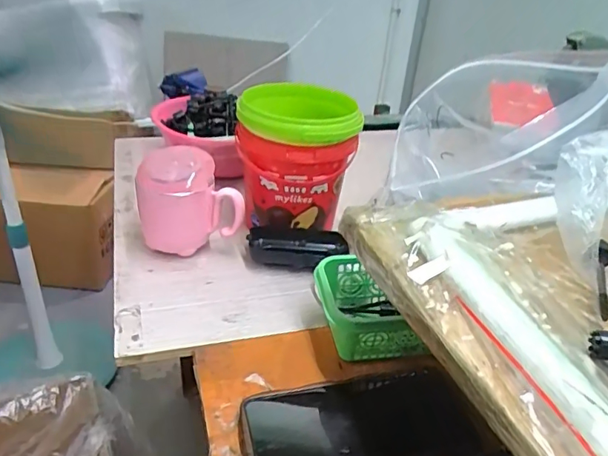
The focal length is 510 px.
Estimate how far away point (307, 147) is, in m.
0.522
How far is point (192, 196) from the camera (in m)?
0.501
